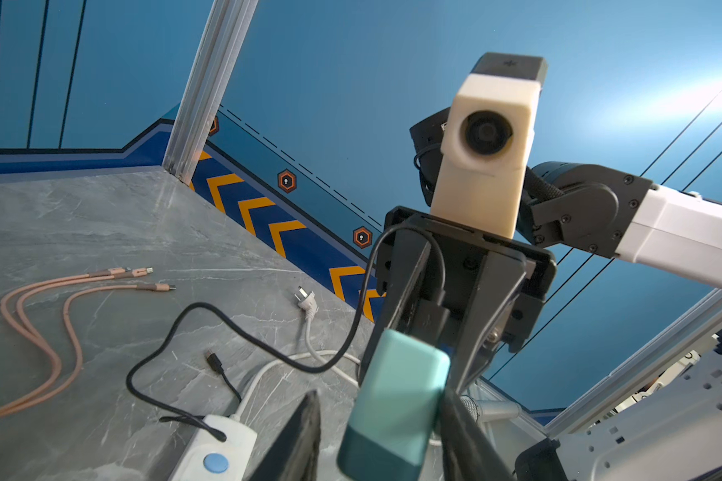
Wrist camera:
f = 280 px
To be in line with the white power strip @ (212,466), the fingertips should slide fourteen centimetres to the left.
Depth-wise, along the approach, the white power strip @ (212,466) lies in front of the fingers by seven centimetres.
